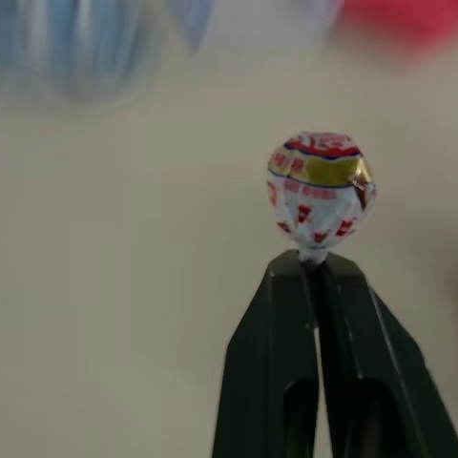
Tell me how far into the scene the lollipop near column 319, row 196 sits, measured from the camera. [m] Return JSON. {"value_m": 0.08}
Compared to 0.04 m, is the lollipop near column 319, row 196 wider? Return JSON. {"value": false}
